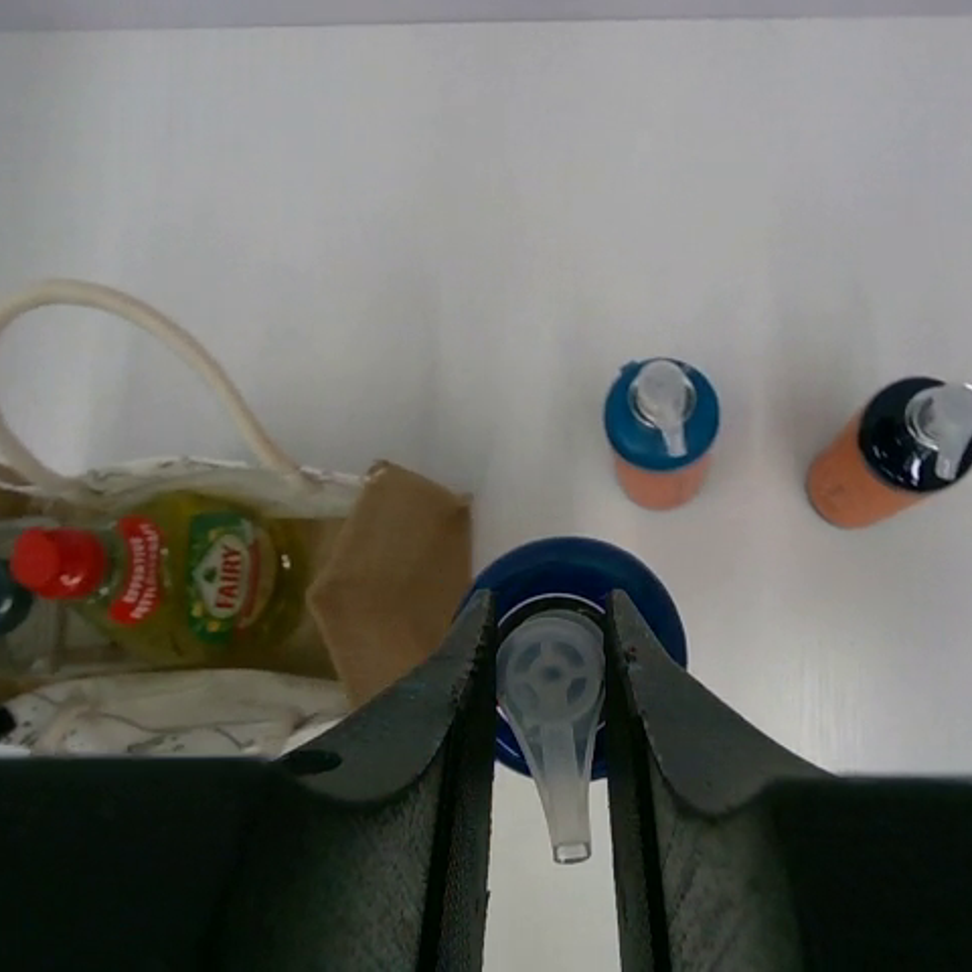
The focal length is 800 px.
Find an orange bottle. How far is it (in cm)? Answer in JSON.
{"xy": [912, 444], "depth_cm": 35.1}
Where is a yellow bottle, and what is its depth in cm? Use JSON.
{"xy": [193, 578], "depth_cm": 40.1}
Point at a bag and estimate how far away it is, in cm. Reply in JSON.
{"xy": [385, 531], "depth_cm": 38.6}
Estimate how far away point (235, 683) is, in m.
0.429
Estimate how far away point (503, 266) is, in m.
0.540
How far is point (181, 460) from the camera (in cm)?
38.2
